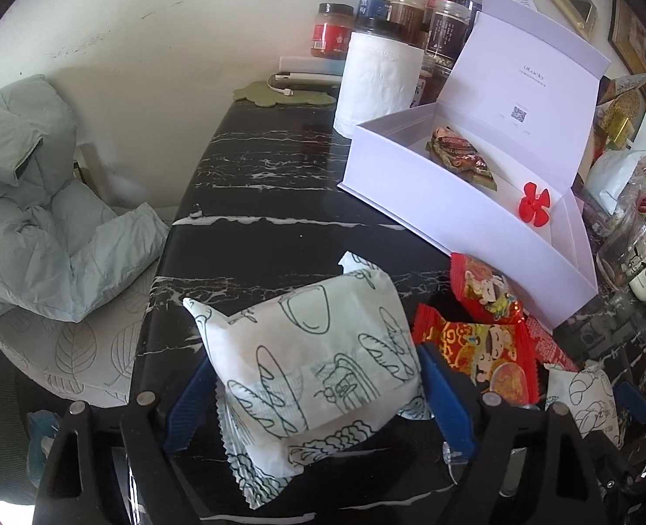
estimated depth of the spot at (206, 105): 44.8 centimeters.
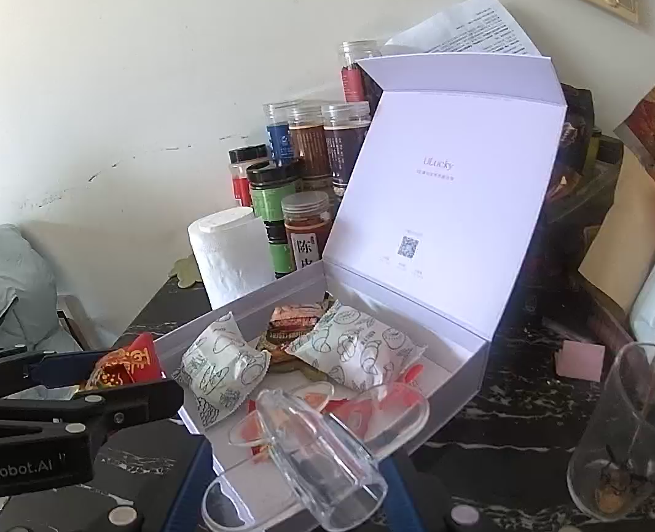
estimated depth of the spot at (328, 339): 31.5 centimeters.
